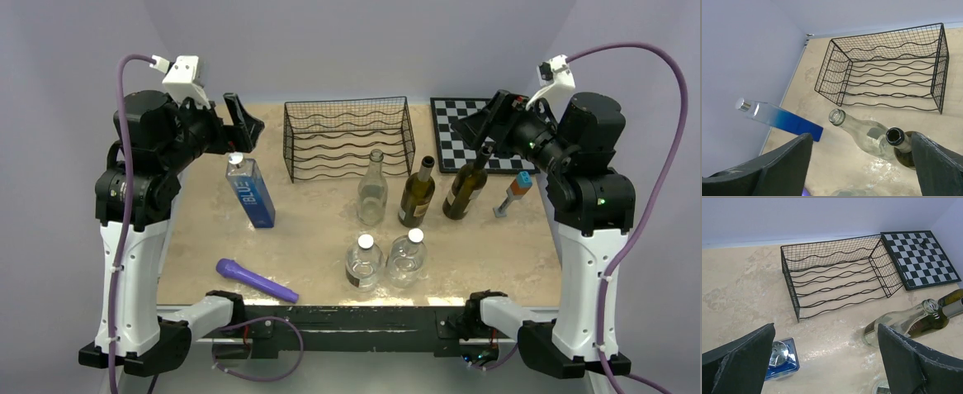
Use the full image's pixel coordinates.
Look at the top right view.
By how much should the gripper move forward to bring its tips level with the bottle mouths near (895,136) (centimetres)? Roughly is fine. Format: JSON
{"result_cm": 10}
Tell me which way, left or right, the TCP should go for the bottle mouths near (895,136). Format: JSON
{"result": "right"}
